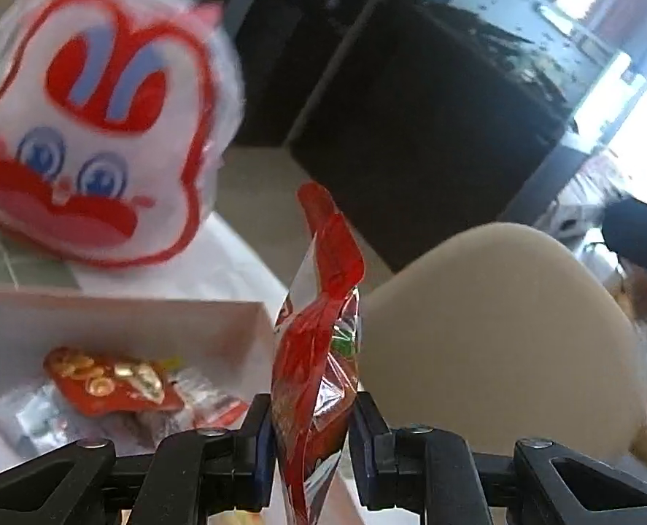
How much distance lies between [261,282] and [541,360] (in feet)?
1.293

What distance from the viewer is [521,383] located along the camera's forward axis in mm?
662

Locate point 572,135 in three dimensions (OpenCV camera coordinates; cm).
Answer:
(90.5, -46.5, 180.8)

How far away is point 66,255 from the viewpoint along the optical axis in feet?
1.292

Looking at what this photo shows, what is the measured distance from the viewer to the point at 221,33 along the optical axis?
0.348 metres

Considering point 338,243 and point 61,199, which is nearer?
point 338,243

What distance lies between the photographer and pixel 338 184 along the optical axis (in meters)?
2.439

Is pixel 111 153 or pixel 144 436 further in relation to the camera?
pixel 111 153

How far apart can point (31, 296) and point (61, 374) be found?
0.052 m

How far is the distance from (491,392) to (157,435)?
0.496 meters

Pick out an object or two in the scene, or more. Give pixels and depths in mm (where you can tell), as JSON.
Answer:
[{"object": "rabbit-face bag", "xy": [95, 136], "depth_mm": 340}, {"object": "pink box", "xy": [14, 304], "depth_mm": 281}, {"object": "red snack pouch", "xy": [317, 355]}]

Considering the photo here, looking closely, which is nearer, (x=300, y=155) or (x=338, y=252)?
(x=338, y=252)

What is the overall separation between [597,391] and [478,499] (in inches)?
25.09

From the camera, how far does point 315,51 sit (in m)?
2.222

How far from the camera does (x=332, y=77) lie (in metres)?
2.362

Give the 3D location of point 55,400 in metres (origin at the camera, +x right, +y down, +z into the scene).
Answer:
(-0.162, 0.083, 0.295)

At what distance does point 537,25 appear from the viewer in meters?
1.895

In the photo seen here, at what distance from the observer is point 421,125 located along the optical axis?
2106 mm
